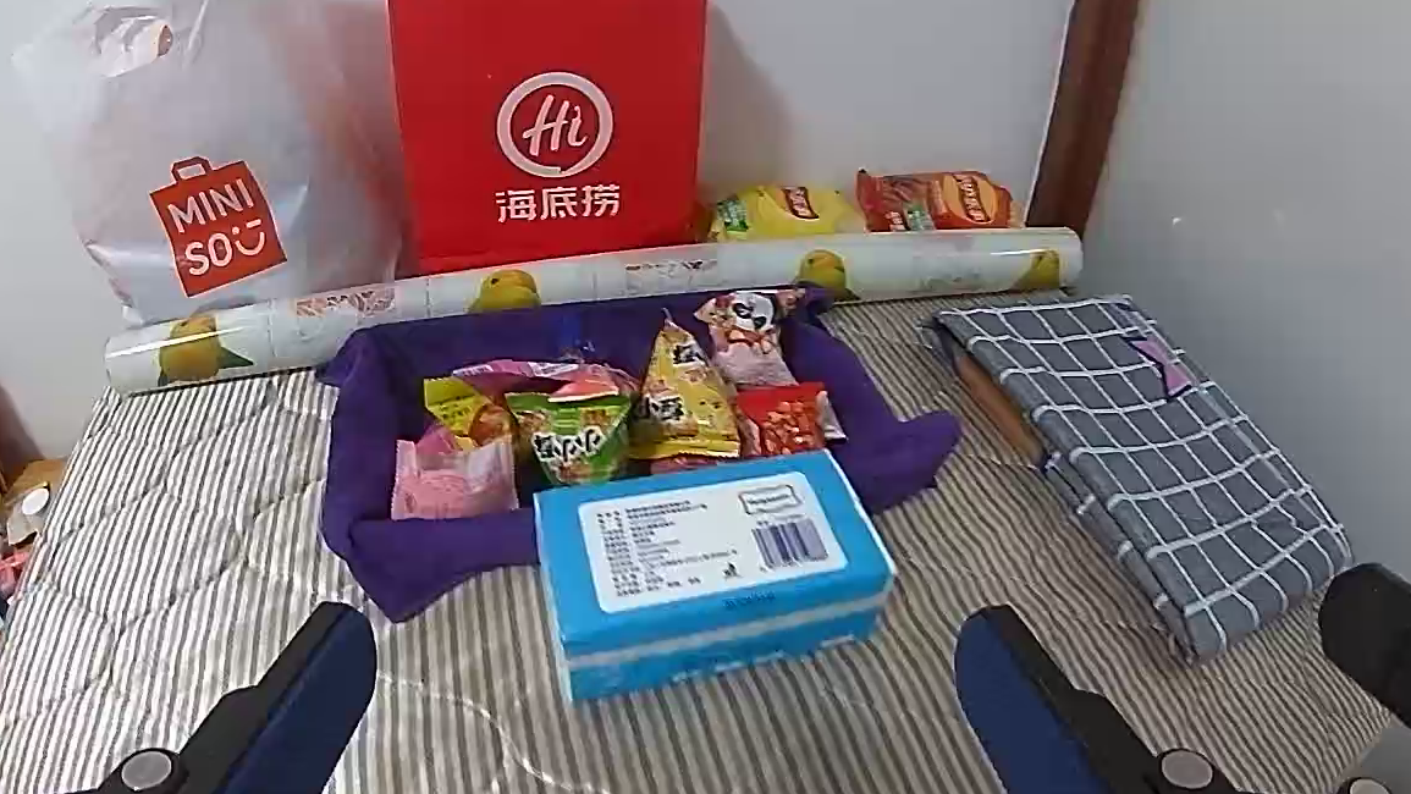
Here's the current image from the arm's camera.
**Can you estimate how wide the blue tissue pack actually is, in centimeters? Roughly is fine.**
About 10 centimetres across.

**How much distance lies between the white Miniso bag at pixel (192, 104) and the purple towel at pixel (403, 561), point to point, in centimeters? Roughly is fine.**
It comes to 33 centimetres.

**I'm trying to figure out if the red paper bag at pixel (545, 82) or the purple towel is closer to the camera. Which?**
The purple towel is in front.

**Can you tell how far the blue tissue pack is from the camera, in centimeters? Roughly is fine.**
It's about 33 centimetres away.

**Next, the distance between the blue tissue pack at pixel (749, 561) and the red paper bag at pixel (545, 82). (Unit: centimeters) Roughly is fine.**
My estimate is 36 centimetres.

